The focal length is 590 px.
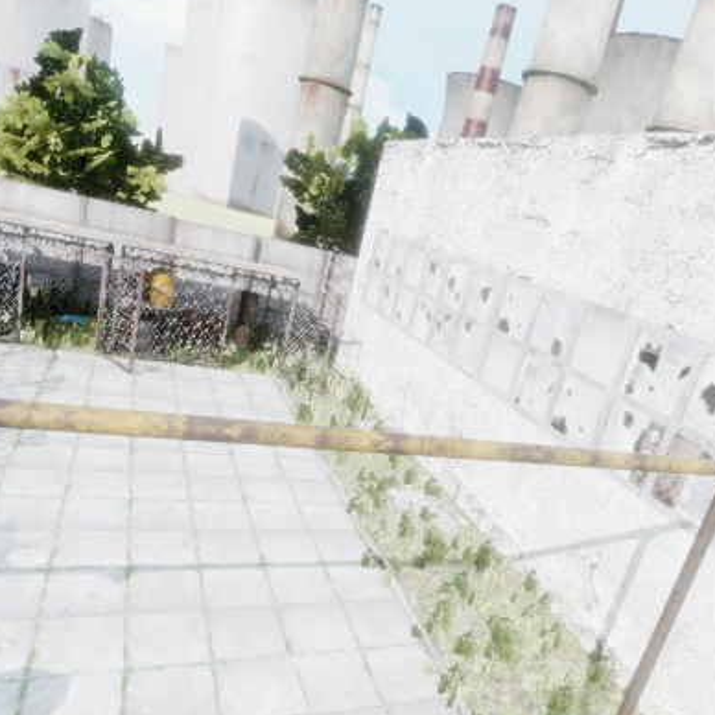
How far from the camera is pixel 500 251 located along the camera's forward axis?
12945 millimetres

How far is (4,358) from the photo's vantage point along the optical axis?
15.7 metres

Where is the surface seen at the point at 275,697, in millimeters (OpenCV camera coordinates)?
(-960, 4089, 6905)

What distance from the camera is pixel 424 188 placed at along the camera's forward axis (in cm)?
1696

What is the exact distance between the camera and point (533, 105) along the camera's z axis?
2286 cm

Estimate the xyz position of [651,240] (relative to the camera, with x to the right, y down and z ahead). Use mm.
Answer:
(4637, -1814, 9037)

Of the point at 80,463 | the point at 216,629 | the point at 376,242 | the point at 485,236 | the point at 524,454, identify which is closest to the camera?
the point at 524,454

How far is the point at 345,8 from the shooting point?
63.6m

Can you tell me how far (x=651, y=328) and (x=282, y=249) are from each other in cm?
1727

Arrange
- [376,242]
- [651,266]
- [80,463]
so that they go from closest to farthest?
[651,266]
[80,463]
[376,242]

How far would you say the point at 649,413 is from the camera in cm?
859

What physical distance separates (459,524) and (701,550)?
6777mm

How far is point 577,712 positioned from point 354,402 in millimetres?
11022

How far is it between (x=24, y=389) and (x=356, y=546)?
873cm

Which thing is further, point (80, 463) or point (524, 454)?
point (80, 463)

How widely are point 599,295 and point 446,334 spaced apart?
1321 centimetres

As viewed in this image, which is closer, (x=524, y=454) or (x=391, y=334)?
(x=524, y=454)

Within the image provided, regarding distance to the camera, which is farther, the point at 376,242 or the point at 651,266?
the point at 376,242

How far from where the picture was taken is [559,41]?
22.2 meters

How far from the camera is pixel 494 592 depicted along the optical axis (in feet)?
32.9

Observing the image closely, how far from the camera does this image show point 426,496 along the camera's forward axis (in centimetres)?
1268

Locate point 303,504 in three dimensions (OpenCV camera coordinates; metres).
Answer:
(-1.03, 2.94, 11.67)

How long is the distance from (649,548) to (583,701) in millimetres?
2378
